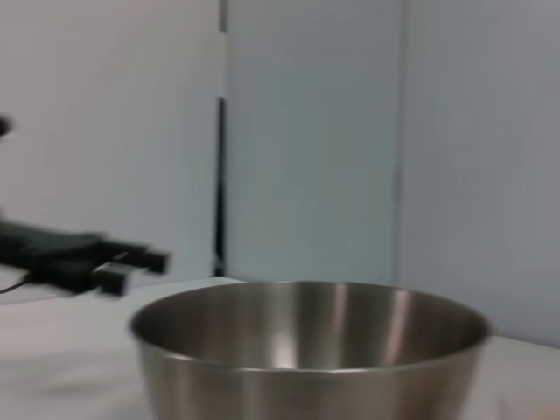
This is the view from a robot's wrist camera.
Of the two, point (x=81, y=212) and point (x=164, y=260), which one is farther back?
point (x=81, y=212)
Is point (x=327, y=357) nearer to the camera than point (x=460, y=148), or the other way round?
point (x=327, y=357)
Let me know the depth of point (x=477, y=297). (Unit: centimetres) Number only.
65.8
How far away from the viewer does point (x=376, y=26) sit, in centimetres? Number only.
74.7
Estimate, in the real 3D scene, the distance from point (x=477, y=297) to point (x=327, y=357). (Unit: centimetres) Number only.
30.9
